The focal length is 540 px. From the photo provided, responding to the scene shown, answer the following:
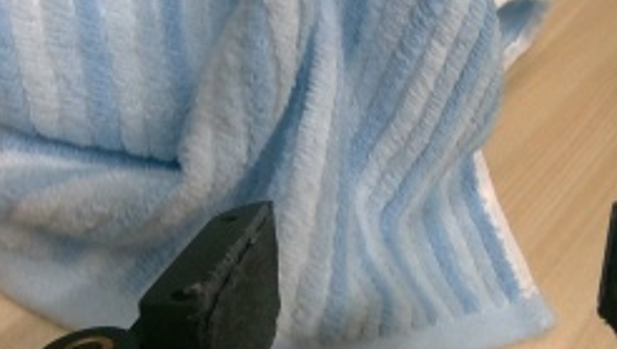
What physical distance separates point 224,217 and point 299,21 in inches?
1.90

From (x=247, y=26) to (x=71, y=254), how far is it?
7.0 cm

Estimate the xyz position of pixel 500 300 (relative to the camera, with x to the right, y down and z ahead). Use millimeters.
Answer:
(61, 40, 164)

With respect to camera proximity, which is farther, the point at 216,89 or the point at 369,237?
the point at 369,237

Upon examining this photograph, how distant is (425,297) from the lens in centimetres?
15.3

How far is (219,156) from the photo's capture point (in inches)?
4.81

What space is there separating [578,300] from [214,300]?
148 mm

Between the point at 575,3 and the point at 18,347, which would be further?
the point at 575,3

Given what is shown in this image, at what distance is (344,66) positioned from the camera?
0.139 metres

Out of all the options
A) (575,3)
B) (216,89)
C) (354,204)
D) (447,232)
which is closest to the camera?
(216,89)

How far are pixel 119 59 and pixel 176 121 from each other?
0.019 metres

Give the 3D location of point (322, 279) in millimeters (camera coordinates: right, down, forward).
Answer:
(4, 25, 129)

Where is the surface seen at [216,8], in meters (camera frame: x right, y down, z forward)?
(-0.022, -0.042, 0.145)

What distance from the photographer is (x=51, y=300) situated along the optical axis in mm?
139

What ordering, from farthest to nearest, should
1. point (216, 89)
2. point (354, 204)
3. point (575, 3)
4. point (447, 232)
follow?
point (575, 3), point (447, 232), point (354, 204), point (216, 89)

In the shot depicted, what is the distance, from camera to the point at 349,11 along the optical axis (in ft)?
0.442

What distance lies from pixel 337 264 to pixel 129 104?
0.063 metres

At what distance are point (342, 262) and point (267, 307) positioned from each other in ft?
0.143

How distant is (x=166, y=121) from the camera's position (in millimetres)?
140

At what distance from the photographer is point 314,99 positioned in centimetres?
13.0

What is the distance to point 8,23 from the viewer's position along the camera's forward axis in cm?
13.3

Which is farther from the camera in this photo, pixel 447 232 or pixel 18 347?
pixel 447 232

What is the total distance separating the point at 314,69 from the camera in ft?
0.428
